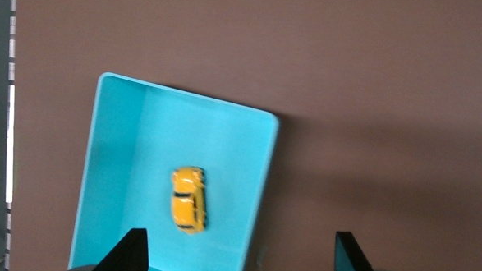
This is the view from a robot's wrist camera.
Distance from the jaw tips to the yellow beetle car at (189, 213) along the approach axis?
30.7 cm along the approach axis.
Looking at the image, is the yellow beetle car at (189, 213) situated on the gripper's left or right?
Left!
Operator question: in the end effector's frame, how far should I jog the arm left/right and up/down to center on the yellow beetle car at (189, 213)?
You'd move 10.0 cm left and 9.3 cm down.
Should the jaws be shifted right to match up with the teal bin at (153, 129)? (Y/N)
N
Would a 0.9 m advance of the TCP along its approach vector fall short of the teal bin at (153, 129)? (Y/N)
N
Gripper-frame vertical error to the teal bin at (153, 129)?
It's 3.1 cm up.
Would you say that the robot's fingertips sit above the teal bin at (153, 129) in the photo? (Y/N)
N.
